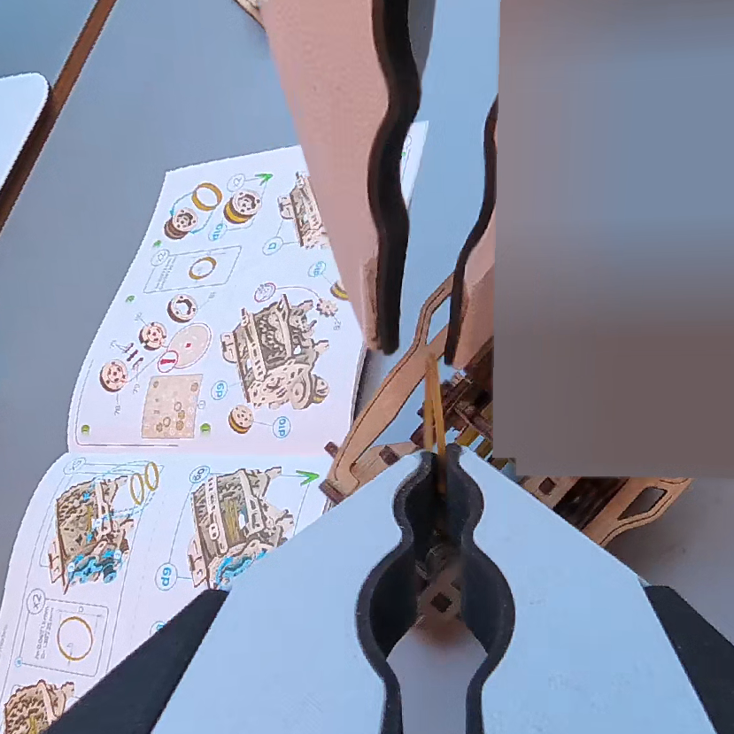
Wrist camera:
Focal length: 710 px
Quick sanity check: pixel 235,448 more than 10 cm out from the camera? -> Yes.
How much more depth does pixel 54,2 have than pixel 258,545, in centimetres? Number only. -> 30.9
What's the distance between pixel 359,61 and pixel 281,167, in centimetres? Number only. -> 22.8
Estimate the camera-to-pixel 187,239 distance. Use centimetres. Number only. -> 35.9
